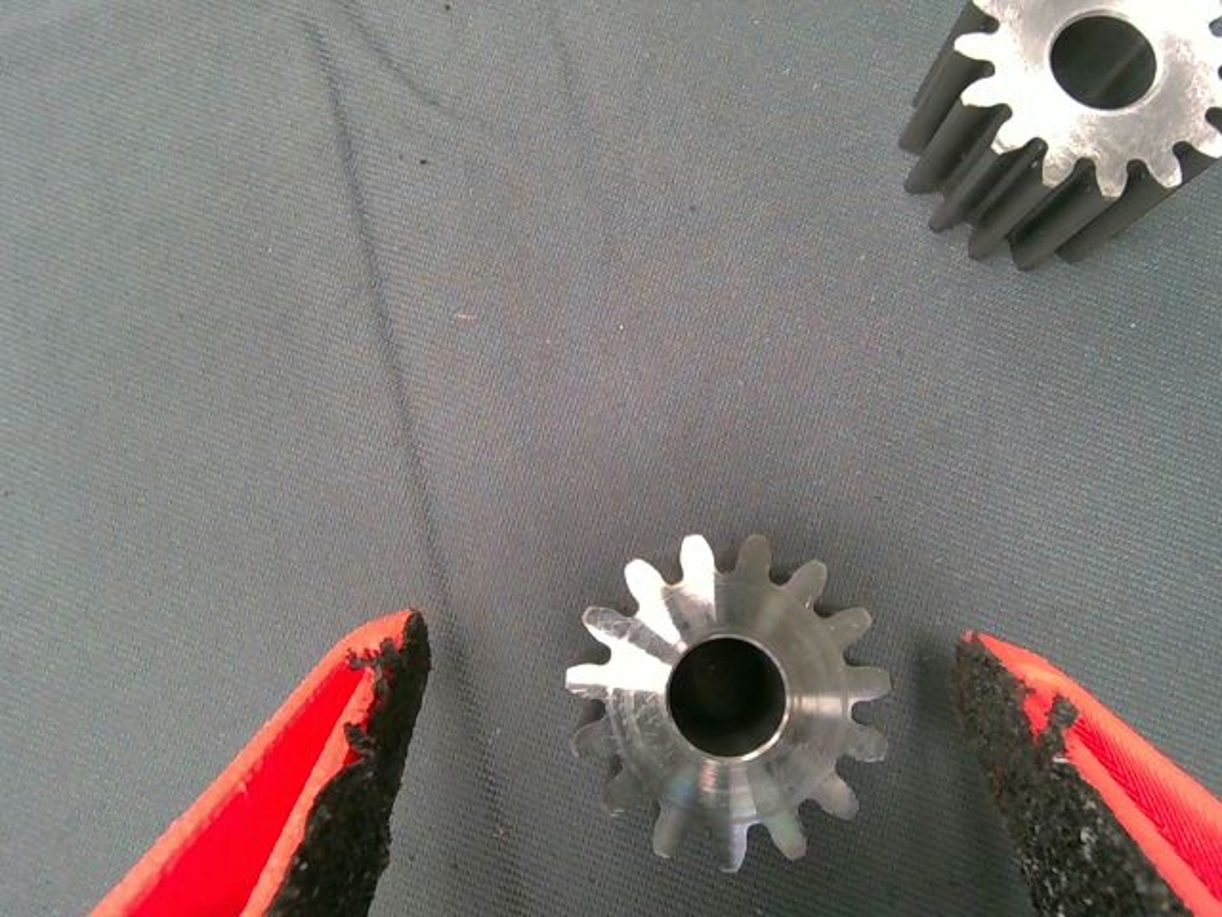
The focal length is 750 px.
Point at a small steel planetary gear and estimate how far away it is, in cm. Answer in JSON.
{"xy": [728, 688], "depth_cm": 10.3}
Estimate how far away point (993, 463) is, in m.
0.120
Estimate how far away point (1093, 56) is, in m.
0.111
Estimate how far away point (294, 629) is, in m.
0.121
